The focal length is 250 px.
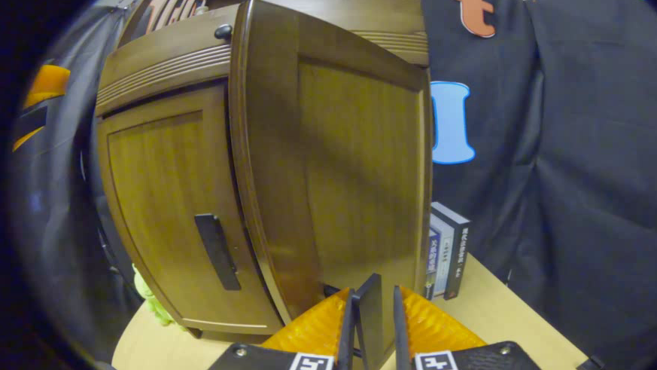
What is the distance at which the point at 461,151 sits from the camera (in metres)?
0.614

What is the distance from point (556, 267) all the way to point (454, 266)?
20.33 inches

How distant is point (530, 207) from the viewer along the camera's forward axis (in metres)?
0.633

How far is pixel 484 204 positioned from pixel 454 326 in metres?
0.730

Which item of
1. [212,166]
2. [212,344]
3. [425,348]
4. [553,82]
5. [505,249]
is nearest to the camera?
[425,348]

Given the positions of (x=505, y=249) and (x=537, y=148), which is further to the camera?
(x=505, y=249)

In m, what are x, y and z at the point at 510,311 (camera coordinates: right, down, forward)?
(0.369, 0.310, 0.337)

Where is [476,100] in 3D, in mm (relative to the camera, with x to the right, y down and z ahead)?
(427, -294, 584)

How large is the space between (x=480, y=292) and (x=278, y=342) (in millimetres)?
556

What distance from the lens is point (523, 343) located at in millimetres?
243

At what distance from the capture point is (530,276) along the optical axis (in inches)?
24.34

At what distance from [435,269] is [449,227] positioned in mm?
109

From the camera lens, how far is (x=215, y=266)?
0.264 metres

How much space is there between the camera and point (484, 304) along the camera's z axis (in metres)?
0.393

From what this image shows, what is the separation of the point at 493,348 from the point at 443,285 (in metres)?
0.490

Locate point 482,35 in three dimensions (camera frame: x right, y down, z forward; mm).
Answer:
(472, -577, 531)

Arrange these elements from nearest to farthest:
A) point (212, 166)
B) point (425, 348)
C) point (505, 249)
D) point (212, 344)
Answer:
point (425, 348) → point (212, 166) → point (212, 344) → point (505, 249)

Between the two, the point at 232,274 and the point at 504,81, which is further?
the point at 504,81

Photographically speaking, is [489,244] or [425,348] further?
[489,244]

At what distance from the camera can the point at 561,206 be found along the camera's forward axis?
0.501 m

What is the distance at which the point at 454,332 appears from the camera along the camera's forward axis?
0.251 ft

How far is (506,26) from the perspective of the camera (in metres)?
0.506

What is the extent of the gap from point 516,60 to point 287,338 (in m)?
0.954
